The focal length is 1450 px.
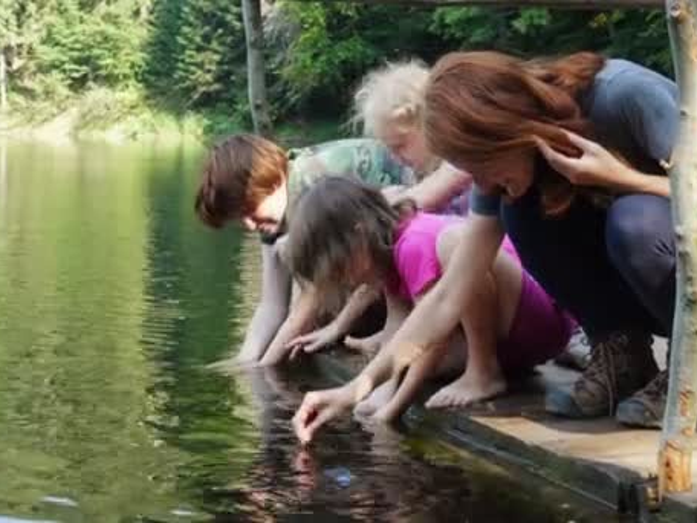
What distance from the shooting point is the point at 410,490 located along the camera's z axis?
9.59ft

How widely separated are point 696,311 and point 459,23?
27.9 metres

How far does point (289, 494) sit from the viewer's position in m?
2.86

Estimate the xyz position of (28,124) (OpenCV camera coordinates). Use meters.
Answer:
(-9.74, -4.16, 44.07)

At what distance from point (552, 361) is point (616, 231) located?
123 cm

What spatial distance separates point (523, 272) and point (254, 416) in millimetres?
786

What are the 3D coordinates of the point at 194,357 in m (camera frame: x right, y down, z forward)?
(-0.50, 0.31, 4.75)

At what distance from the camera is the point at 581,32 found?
92.2 ft

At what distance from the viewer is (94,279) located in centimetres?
727

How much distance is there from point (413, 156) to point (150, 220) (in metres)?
7.89

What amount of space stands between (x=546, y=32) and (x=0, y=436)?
87.0ft

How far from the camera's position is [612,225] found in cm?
273

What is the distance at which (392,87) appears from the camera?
392 cm

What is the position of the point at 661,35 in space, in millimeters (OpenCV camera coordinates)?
(5467, -3943, 25322)

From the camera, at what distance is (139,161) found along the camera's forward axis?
1034 inches

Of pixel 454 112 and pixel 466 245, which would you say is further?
pixel 466 245

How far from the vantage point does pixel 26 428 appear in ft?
11.5

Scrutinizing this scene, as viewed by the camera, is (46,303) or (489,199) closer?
(489,199)

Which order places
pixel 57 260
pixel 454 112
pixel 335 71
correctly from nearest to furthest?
1. pixel 454 112
2. pixel 57 260
3. pixel 335 71

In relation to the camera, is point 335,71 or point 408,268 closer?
point 408,268

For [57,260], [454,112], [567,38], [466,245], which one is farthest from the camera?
[567,38]

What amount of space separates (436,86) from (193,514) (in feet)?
3.02

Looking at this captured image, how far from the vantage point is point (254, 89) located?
4.94 metres
